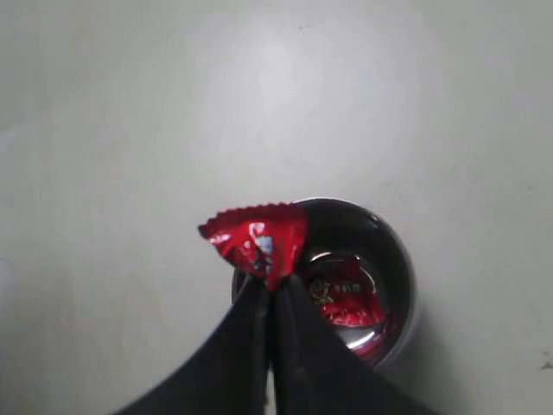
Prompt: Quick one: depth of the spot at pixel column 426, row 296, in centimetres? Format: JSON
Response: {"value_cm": 21.7}

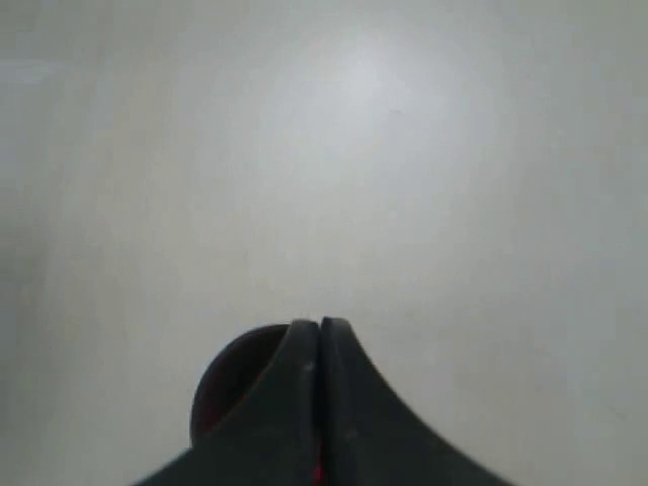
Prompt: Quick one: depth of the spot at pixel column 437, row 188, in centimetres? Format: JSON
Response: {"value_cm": 28.6}

